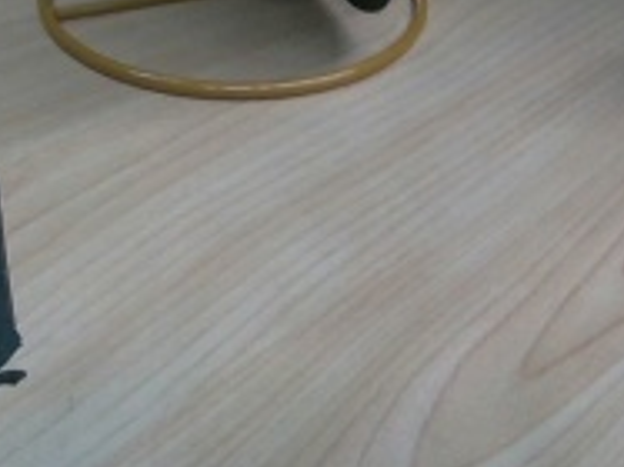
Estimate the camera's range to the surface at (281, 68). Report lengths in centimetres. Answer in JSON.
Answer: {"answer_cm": 26.0}
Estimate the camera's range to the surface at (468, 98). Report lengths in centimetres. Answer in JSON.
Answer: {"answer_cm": 25.5}
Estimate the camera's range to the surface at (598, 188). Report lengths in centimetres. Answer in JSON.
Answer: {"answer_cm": 22.6}
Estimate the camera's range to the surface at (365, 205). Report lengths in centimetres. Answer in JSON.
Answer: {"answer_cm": 21.2}
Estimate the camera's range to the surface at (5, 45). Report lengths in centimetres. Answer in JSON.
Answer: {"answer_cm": 25.9}
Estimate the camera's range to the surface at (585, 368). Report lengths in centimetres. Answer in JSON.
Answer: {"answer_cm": 17.7}
